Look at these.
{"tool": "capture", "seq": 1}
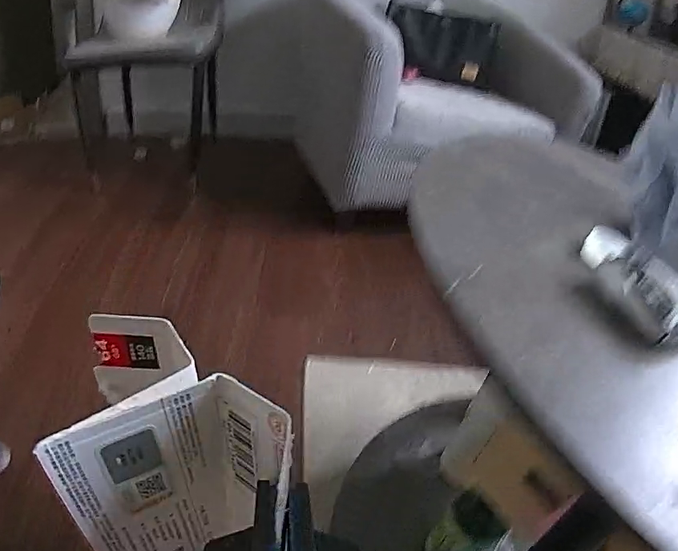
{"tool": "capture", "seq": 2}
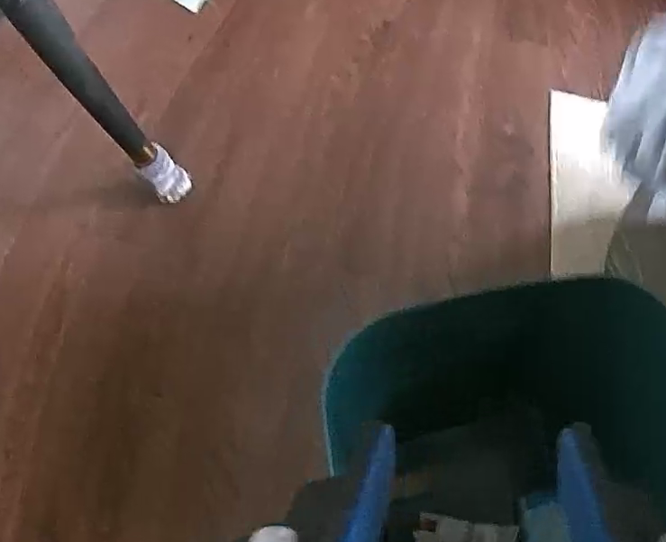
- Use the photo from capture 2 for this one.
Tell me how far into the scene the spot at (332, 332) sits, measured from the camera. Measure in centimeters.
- I'd estimate 61 cm.
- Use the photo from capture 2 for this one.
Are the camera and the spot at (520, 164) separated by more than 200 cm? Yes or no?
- no
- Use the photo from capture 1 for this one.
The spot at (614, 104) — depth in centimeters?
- 140 cm or so.
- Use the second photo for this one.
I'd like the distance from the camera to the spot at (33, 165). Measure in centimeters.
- 78 cm, roughly.
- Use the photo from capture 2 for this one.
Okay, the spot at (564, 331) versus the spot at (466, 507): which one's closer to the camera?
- Closer: the spot at (564, 331)
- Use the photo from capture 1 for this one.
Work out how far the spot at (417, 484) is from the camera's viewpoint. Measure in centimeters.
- 55 cm.
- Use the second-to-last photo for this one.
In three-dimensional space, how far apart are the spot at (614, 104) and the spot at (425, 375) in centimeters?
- Estimated: 121 cm.
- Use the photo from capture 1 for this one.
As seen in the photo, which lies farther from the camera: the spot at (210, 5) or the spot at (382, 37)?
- The spot at (210, 5) is the more distant one.
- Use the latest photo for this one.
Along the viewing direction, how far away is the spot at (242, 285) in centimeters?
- Maybe 65 cm.
